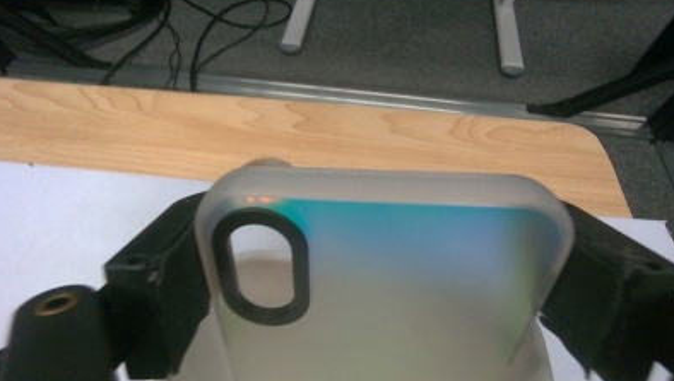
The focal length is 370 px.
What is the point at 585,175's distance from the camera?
0.893 feet

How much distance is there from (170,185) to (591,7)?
181.1 centimetres

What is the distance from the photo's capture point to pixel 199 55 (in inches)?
50.38

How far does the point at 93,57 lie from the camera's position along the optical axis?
1.261 meters

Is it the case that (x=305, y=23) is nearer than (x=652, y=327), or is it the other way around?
(x=652, y=327)

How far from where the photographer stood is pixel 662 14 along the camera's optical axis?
57.44 inches

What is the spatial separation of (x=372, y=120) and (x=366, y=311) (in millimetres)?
232

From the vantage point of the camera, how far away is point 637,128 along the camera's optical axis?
3.777 feet

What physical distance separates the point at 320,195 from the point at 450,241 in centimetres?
2.6

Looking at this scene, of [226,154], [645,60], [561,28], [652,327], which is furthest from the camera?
[561,28]

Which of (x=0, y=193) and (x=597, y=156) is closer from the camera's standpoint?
(x=0, y=193)

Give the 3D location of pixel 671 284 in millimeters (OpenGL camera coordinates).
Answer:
(56, -16, -63)

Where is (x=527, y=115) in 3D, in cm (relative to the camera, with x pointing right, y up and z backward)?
(59.4, 23.5, -116.8)

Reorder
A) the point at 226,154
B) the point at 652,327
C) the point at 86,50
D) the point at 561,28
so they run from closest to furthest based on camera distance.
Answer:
the point at 652,327 < the point at 226,154 < the point at 86,50 < the point at 561,28

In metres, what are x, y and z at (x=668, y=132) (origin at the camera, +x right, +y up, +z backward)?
(0.973, 0.171, -1.107)

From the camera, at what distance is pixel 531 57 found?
131.4cm

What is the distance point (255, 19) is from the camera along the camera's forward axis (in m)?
1.392

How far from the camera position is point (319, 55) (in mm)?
1294

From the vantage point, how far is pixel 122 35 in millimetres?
1329

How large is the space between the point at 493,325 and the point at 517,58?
137.8 cm

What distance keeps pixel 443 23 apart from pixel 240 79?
0.788 metres

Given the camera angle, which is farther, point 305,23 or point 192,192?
point 305,23

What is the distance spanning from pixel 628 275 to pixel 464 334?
0.108 ft
